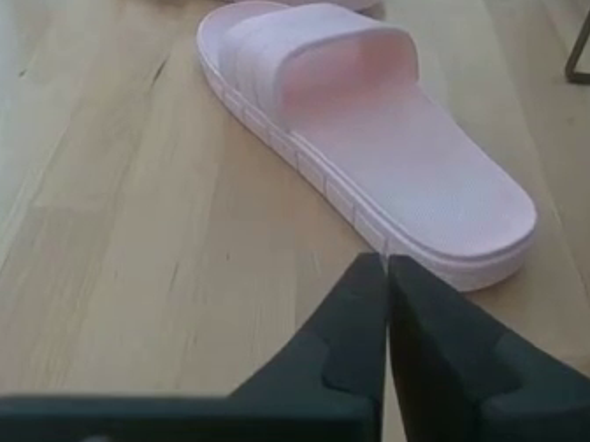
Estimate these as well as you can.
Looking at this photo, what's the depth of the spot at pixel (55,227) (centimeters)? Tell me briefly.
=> The spot at pixel (55,227) sits 28.9 centimeters from the camera.
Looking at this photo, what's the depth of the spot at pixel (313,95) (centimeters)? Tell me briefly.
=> The spot at pixel (313,95) sits 30.0 centimeters from the camera.
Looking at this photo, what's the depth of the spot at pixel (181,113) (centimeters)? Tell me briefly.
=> The spot at pixel (181,113) sits 34.7 centimeters from the camera.
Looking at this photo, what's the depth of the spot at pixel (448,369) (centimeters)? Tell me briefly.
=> The spot at pixel (448,369) sits 6.8 centimeters from the camera.
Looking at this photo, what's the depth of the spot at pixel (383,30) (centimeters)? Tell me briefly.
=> The spot at pixel (383,30) sits 30.6 centimeters from the camera.
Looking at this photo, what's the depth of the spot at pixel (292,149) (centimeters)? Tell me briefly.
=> The spot at pixel (292,149) sits 30.1 centimeters from the camera.
